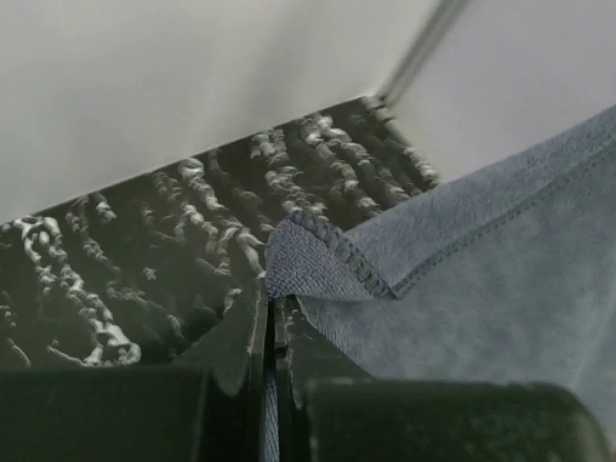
does the spot at [68, 205] sit further than 1300 mm away from the lens
True or false?
false
Is the spot at [92, 222] further back in the scene than the spot at [554, 21]? True or false?
false
Estimate the camera's range to the spot at [95, 97]. [millimeters] Roughly is fine.
454 mm
